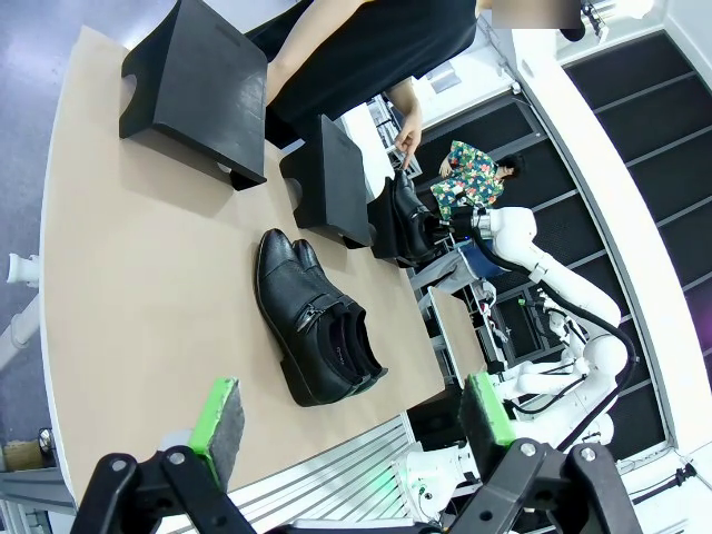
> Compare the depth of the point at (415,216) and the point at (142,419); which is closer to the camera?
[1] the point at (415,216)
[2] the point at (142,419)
[2] the point at (142,419)
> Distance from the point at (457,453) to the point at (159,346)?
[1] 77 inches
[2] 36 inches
[2] 36 inches
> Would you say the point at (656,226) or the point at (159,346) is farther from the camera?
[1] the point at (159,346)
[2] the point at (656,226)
[2] the point at (656,226)
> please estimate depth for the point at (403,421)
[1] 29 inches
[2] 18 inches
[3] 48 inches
[3] 48 inches
